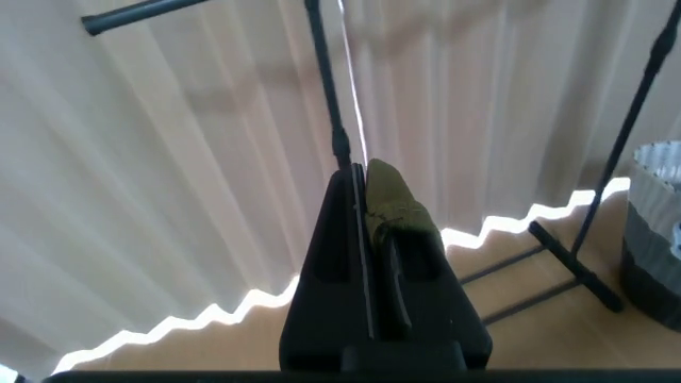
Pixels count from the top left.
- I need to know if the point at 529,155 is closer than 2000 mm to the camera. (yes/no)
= yes
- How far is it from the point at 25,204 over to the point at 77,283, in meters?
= 0.329
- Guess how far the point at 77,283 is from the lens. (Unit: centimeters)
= 104.9
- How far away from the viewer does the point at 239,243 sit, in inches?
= 42.6
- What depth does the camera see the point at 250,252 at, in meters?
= 1.122
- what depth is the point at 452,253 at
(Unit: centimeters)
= 132.9
